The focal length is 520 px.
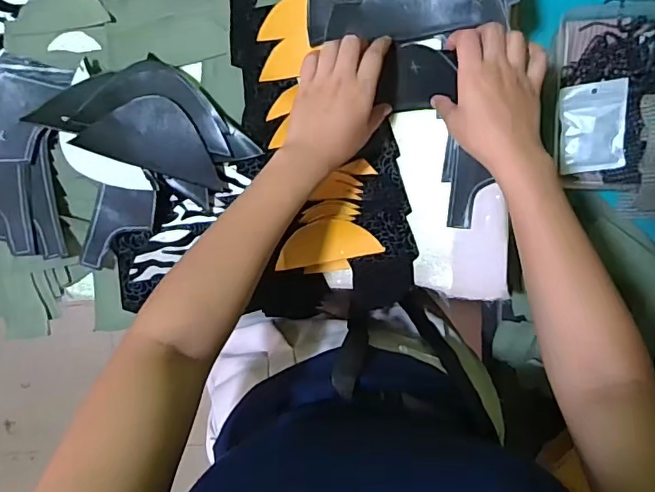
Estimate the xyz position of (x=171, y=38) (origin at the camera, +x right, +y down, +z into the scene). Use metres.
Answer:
(-0.153, -0.204, 0.506)

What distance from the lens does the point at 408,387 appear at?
17.86 inches

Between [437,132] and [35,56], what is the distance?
412 millimetres

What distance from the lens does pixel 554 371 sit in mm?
402

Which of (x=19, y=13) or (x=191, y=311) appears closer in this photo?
(x=191, y=311)

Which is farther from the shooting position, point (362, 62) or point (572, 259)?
point (362, 62)

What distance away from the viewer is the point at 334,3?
1.627 feet

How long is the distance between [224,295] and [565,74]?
1.516 feet

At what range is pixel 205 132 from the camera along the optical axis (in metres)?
0.50

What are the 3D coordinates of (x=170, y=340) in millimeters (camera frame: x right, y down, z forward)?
(-104, 63, 343)

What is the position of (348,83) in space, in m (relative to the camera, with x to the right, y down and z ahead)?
(0.018, -0.141, 0.447)

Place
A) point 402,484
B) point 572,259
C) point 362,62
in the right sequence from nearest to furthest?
1. point 402,484
2. point 572,259
3. point 362,62

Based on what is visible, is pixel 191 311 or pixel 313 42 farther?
pixel 313 42

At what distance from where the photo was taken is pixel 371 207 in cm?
52.8

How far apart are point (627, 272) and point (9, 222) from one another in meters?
0.70

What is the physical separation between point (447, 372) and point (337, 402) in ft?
0.47

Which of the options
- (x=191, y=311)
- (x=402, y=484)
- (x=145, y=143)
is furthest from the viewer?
(x=145, y=143)

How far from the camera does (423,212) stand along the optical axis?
535 millimetres

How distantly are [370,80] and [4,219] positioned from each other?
390 mm

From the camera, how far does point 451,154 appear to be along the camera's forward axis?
0.52 m

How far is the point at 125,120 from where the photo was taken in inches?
19.06

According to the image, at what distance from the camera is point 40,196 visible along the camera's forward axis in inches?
20.54

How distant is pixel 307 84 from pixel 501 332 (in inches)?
16.34
